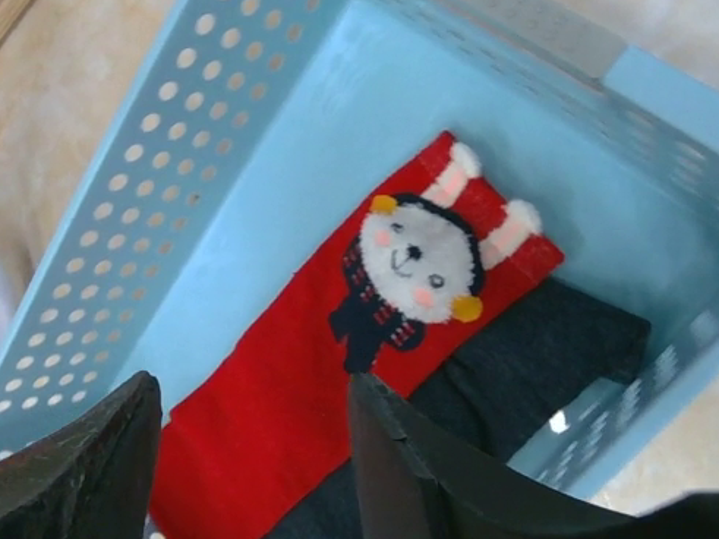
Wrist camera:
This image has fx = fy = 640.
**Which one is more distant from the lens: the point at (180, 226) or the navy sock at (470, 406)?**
The point at (180, 226).

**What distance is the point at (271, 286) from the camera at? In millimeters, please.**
Roughly 306 mm.

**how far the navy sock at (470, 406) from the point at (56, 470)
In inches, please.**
Roughly 7.5 in.

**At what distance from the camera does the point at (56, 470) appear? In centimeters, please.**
Roughly 8.0 cm.

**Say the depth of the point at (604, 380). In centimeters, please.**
Roughly 23.5 cm.

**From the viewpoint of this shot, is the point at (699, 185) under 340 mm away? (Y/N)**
Y.

